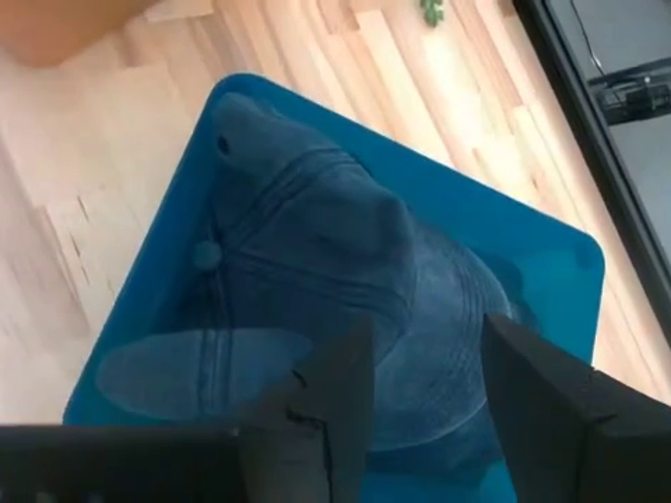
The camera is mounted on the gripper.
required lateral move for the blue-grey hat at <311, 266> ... Left.
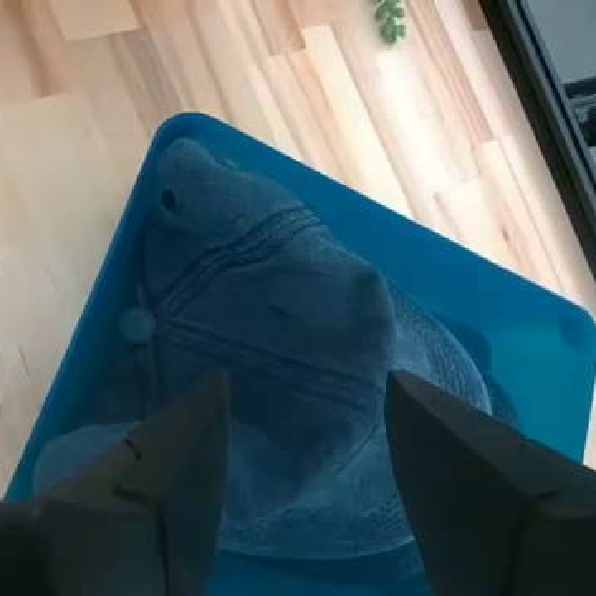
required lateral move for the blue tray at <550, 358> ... Right.
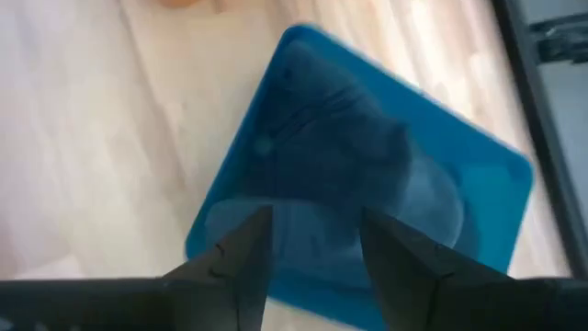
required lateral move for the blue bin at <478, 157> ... Right.
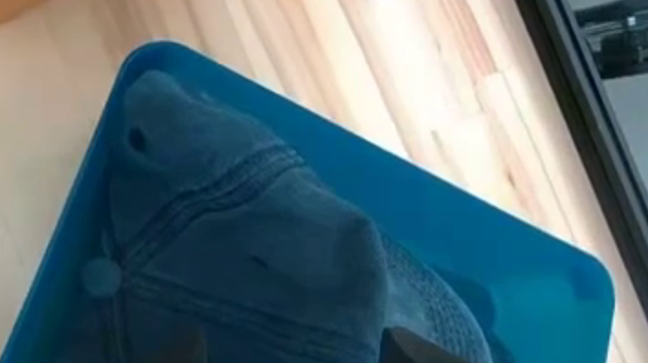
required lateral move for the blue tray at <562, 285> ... Right.
